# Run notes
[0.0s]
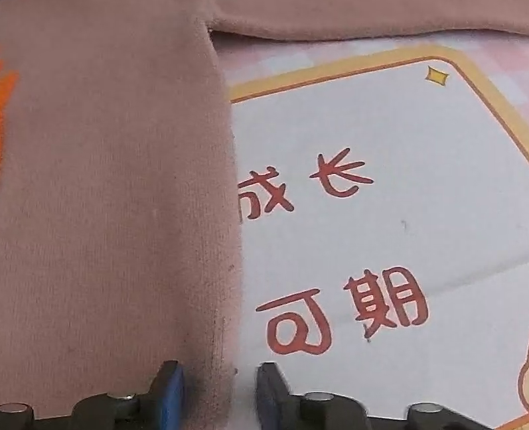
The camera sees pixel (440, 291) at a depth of 17.9 cm.
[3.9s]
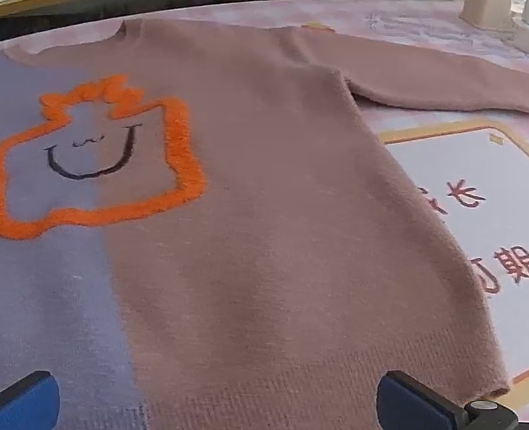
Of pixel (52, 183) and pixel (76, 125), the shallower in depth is pixel (52, 183).
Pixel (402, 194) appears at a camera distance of 28.6 cm.
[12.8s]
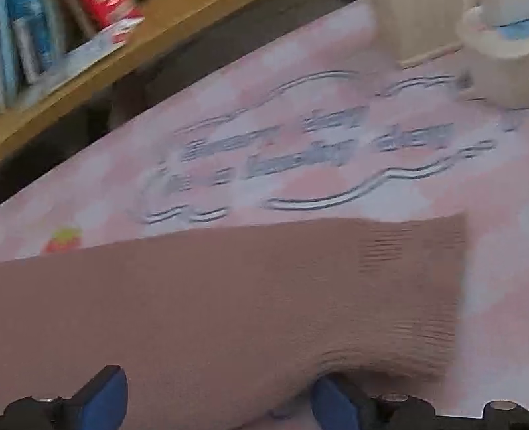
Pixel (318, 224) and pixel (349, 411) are 11.2 cm apart.
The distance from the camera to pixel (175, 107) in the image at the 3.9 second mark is 34.6 cm.
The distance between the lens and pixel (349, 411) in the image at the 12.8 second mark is 9.6 cm.
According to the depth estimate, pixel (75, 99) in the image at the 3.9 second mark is 36.3 cm from the camera.
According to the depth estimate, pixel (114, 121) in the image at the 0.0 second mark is 24.0 cm from the camera.
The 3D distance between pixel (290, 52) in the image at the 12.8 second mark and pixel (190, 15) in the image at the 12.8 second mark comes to 8.3 cm.
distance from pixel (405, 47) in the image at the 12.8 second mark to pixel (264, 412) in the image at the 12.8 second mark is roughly 19.5 cm
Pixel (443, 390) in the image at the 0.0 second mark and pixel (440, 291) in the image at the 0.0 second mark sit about 3.8 cm from each other.
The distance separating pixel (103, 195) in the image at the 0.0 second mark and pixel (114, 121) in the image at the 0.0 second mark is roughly 4.8 cm.
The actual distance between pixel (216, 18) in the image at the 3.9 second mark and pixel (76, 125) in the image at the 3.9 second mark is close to 25.5 cm.
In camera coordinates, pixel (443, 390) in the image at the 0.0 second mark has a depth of 15.7 cm.
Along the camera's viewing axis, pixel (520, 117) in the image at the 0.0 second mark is 22.9 cm out.
